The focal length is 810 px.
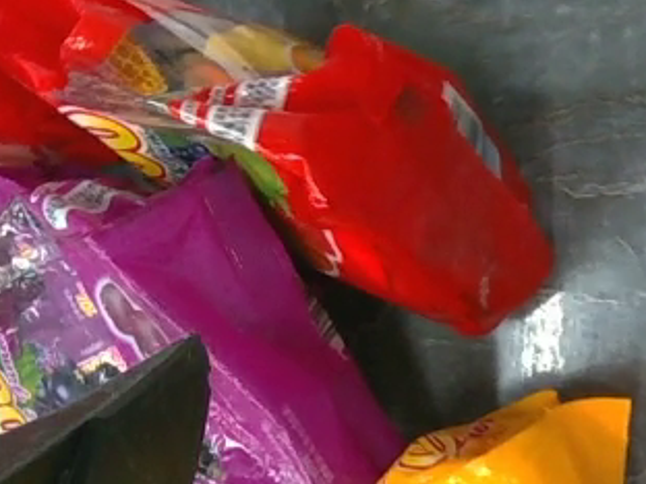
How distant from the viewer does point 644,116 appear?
27.3 centimetres

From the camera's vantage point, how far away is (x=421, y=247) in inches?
8.75

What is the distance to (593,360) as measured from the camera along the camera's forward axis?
291 mm

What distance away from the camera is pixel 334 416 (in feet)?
0.909

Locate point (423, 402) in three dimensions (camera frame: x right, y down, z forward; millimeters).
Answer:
(42, 67, 336)

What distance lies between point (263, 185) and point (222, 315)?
0.144ft

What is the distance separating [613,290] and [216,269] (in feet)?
0.462

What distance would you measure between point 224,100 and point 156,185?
99 millimetres

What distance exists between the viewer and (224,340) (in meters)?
0.262

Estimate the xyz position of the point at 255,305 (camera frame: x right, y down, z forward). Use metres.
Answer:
(-0.021, 0.021, 0.270)

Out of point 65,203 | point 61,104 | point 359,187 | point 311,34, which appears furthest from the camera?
point 311,34

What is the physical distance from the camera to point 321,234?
10.56 inches

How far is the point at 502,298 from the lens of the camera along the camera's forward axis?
27.7cm

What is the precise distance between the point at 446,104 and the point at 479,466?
0.109 metres

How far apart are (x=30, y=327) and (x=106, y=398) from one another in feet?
0.675

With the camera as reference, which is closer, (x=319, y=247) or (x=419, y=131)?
(x=419, y=131)

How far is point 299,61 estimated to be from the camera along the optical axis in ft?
0.811

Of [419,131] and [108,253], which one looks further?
[108,253]

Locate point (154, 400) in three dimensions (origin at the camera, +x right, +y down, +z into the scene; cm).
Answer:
(-2.5, 2.4, 12.6)

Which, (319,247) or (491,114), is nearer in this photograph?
(319,247)

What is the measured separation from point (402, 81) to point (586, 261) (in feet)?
0.423

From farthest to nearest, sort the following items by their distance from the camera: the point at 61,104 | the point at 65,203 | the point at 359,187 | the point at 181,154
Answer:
the point at 181,154 > the point at 65,203 > the point at 61,104 > the point at 359,187

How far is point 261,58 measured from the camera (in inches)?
9.62
